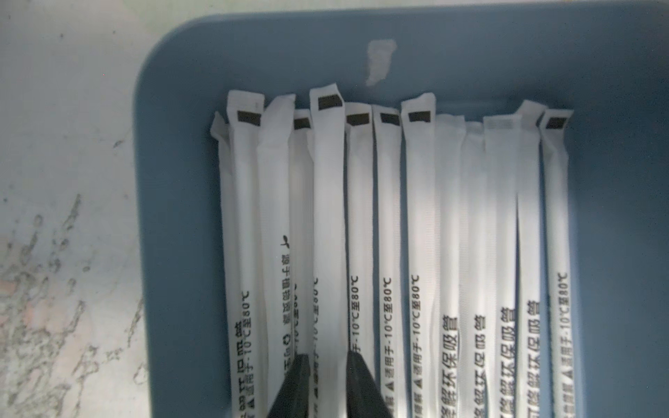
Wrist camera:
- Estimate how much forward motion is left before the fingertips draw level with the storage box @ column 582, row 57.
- Still 36 mm.
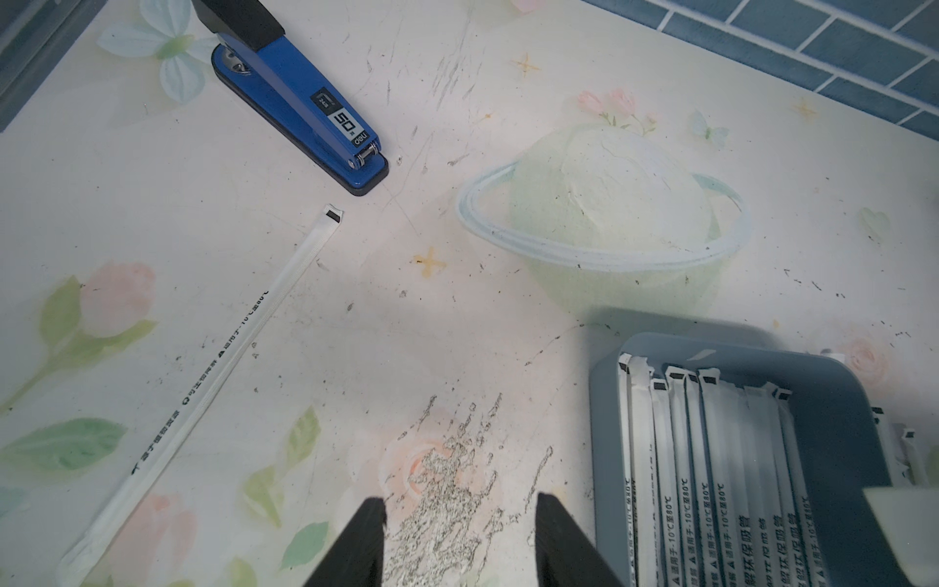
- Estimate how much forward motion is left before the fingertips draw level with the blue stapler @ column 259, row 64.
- Still 195 mm.
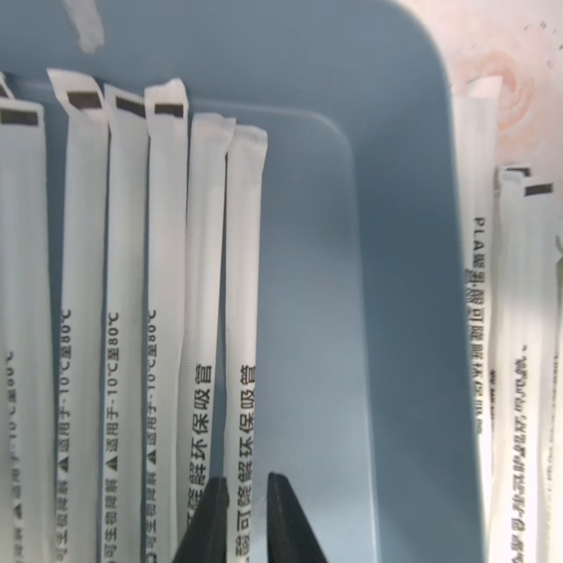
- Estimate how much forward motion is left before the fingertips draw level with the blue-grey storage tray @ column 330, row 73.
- Still 65 mm.
